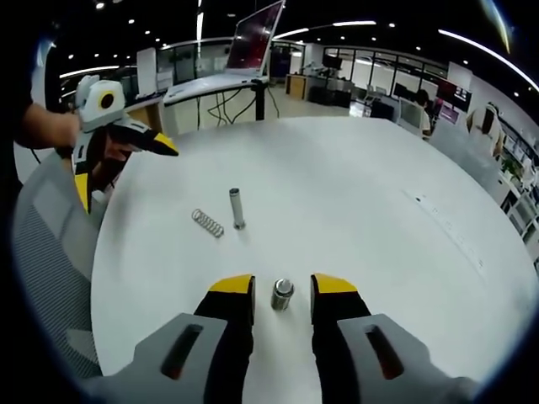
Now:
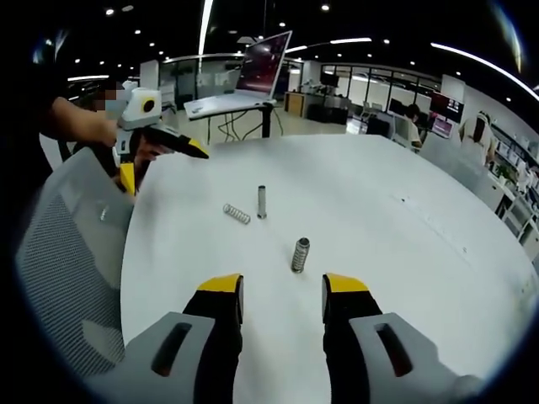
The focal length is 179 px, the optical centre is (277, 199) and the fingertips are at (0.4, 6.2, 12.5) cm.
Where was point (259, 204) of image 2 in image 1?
[234, 211]
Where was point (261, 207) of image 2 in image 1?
[237, 215]
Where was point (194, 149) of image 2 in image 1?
[162, 145]
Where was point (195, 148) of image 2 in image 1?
[162, 144]
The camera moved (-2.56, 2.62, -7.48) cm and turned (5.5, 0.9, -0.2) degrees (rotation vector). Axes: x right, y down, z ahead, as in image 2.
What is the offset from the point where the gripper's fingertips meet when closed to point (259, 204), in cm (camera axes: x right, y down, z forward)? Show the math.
Match in image 1: (234, 211)
Lens distortion: small
With the camera's turn undone = (234, 211) rotated by (-5.5, -0.9, 0.2) degrees = (230, 228)
Disparity in x = 230 - 259 = -29 px
Pixels from centre = 230 - 277 = -47 px
Depth = (focal length · move right - pixels from centre · move ahead) / disparity = (179 · (-2.56) - (-47) · (-7.48)) / (-29) = (-458.24 - 351.56) / (-29) = -809.8 / (-29) = 27.9 cm
Right of the camera = (x - centre x) · depth / focal length = (259 - 277) · 27.9 / 179 = -2.8 cm
Down from the camera = (y - centre y) · depth / focal length = (204 - 199) · 27.9 / 179 = 0.8 cm
Offset = (right, down, depth) - fingertips = (-2.8, 0.8, 27.9) - (0.4, 6.2, 12.5) = (-3.2, -5.4, 15.4) cm
Is that point where the fingertips would close? no
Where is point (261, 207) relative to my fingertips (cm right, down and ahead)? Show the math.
Match in image 1: (237, 215)
Lens distortion: small
With the camera's turn undone = (237, 215) rotated by (-5.5, -0.9, 0.2) degrees = (233, 232)
Disparity in x = 233 - 261 = -28 px
Pixels from centre = 233 - 277 = -44 px
Depth = (focal length · move right - pixels from centre · move ahead) / disparity = (179 · (-2.56) - (-44) · (-7.48)) / (-28) = (-458.24 - 329.12) / (-28) = -787.36 / (-28) = 28.1 cm
Right of the camera = (x - centre x) · depth / focal length = (261 - 277) · 28.1 / 179 = -2.5 cm
Down from the camera = (y - centre y) · depth / focal length = (207 - 199) · 28.1 / 179 = 1.3 cm
Offset = (right, down, depth) - fingertips = (-2.5, 1.3, 28.1) - (0.4, 6.2, 12.5) = (-2.9, -4.9, 15.6) cm
Is that point where the fingertips would close? no
